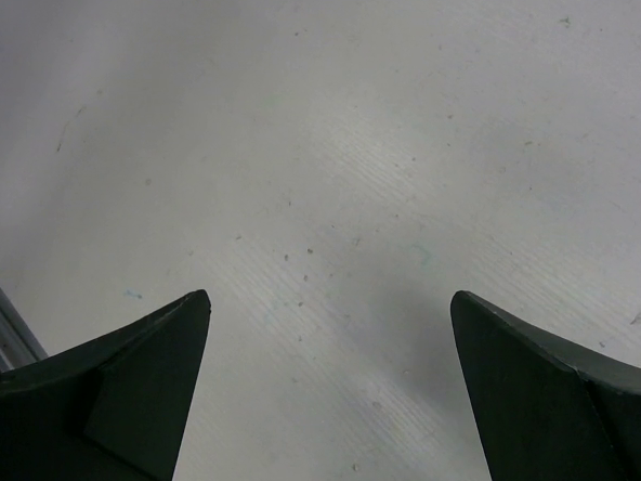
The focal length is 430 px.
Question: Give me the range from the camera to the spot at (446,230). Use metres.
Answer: The camera is 0.230 metres from the spot at (446,230).

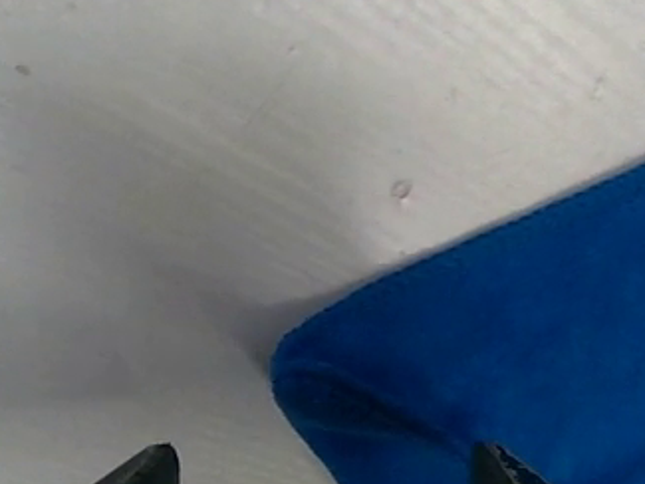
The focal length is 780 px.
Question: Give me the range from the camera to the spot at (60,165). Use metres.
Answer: The camera is 0.146 metres from the spot at (60,165).

